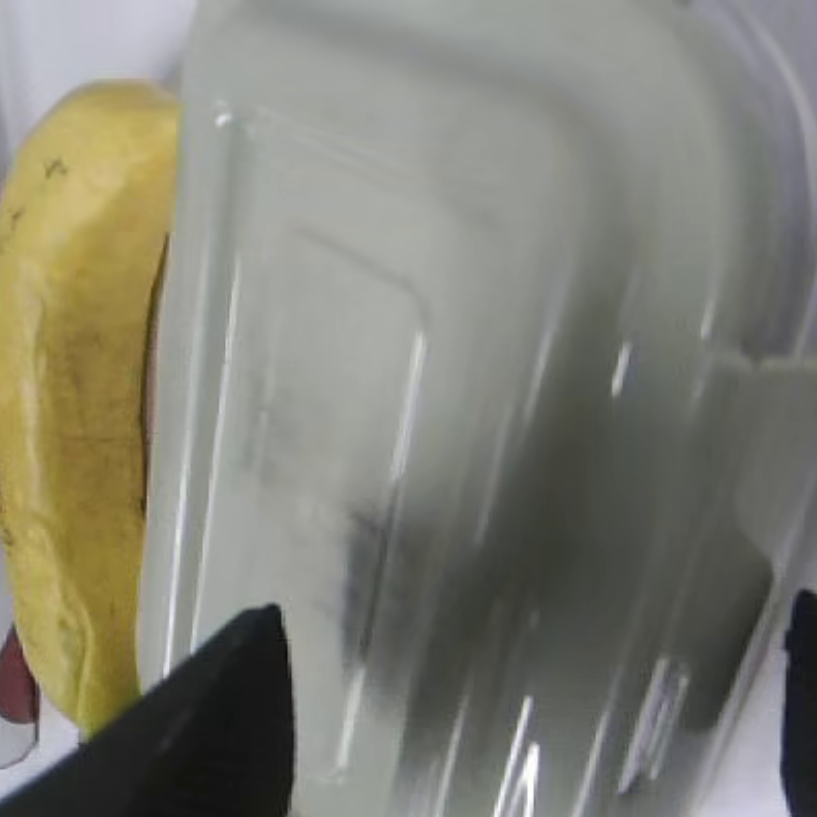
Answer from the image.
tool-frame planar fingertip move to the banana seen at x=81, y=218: 4 inches left and 1 inch up
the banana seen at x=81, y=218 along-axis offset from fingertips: 5 inches
